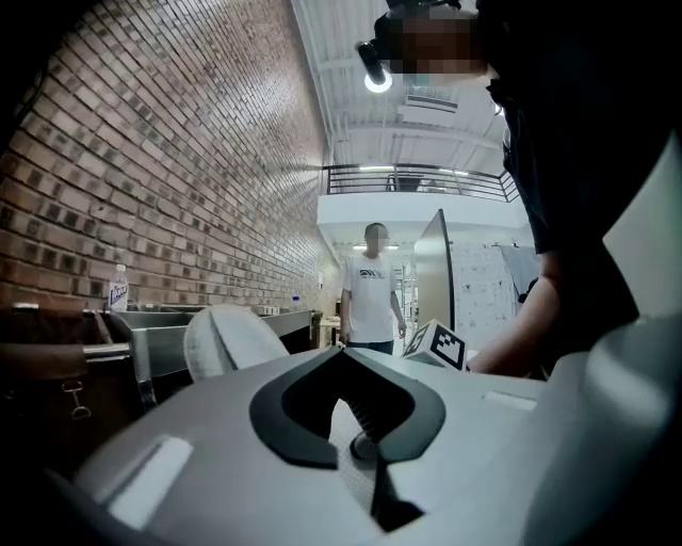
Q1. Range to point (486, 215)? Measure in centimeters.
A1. roughly 250.7 cm

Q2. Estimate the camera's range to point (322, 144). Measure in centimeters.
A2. roughly 314.5 cm

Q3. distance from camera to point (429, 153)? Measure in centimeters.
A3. roughly 404.2 cm

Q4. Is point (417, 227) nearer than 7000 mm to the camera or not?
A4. yes

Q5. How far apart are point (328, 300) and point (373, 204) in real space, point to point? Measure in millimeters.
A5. roughly 2454 mm

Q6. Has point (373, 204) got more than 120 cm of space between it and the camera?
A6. yes

